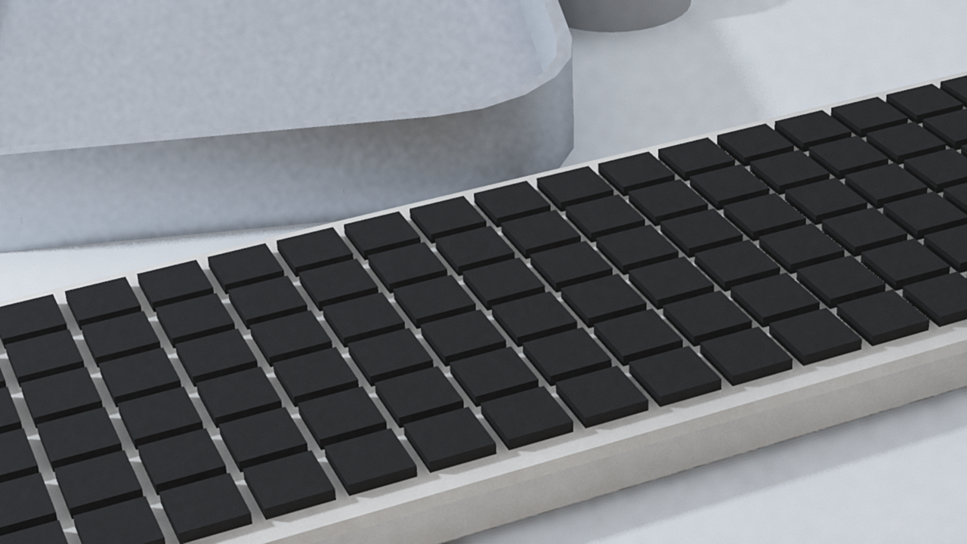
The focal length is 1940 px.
The depth at the spot at x=486, y=193 is 53 cm.
Of the spot at x=363, y=76 and the spot at x=73, y=330, nearest the camera position is the spot at x=73, y=330.
Along the camera's viewing axis, the spot at x=118, y=424 is 45 cm out.
The real-world distance between the spot at x=328, y=19 and the spot at x=804, y=533 is approximately 32 cm.
The Euclidean distance from the spot at x=118, y=424 to the spot at x=363, y=76 measures 22 cm.
